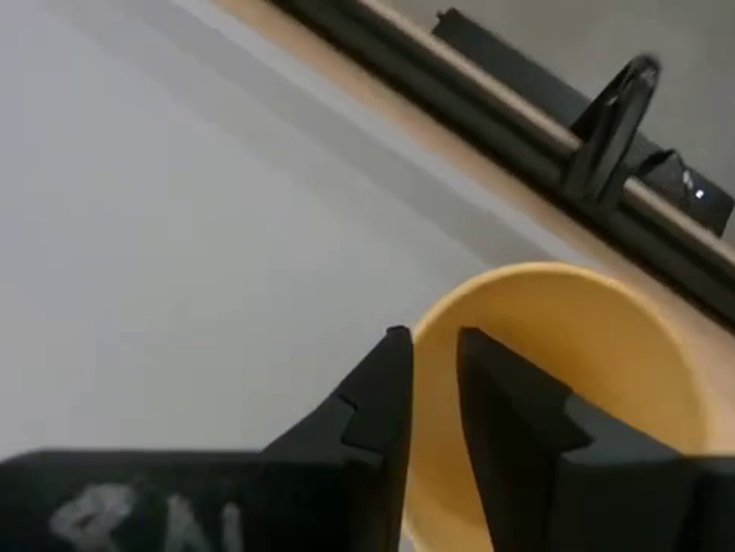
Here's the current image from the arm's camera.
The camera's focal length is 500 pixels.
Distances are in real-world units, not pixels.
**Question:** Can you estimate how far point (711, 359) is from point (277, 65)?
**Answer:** 10 inches

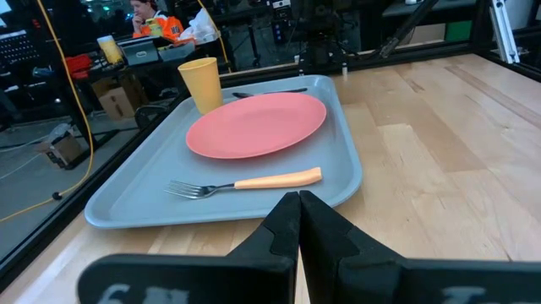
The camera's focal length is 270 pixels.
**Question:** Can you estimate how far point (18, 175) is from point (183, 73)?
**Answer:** 121 inches

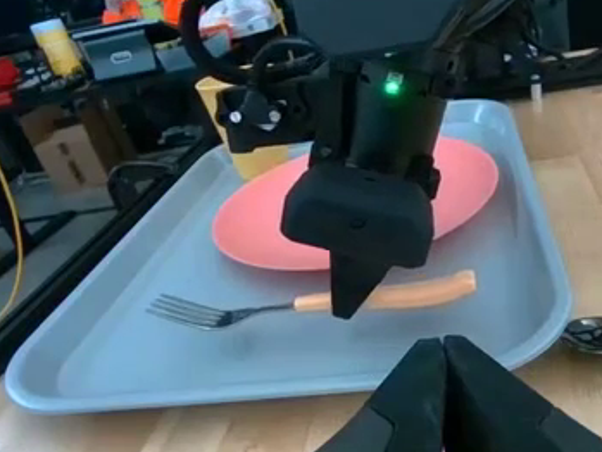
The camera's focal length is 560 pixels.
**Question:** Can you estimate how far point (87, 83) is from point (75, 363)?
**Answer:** 76 inches

